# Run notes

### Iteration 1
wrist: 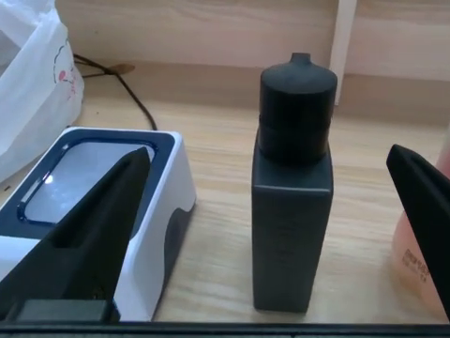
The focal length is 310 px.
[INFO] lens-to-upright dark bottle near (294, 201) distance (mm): 131

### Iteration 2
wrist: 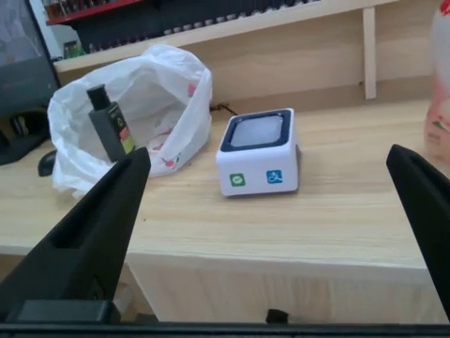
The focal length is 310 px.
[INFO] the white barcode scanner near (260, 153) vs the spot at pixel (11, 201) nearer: white barcode scanner near (260, 153)
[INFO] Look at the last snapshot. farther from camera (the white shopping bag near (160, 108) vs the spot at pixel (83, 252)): white shopping bag near (160, 108)
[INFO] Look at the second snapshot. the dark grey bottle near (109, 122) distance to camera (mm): 559
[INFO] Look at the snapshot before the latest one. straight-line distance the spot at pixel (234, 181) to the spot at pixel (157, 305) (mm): 123
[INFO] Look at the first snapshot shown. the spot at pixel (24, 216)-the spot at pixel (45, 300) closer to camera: spot at pixel (45, 300)
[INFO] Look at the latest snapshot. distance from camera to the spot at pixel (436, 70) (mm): 299
